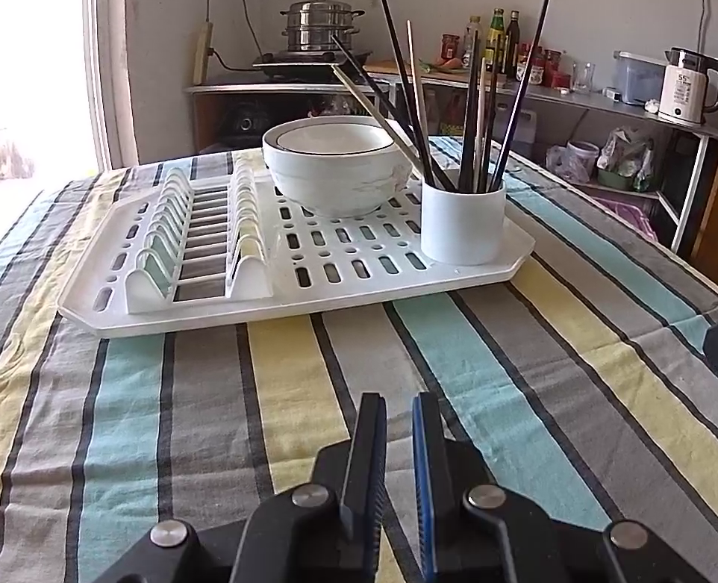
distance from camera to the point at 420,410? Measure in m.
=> 0.111 meters
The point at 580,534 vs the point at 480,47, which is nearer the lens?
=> The point at 580,534
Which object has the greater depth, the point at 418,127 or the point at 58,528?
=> The point at 418,127
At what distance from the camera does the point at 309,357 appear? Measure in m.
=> 0.287 meters
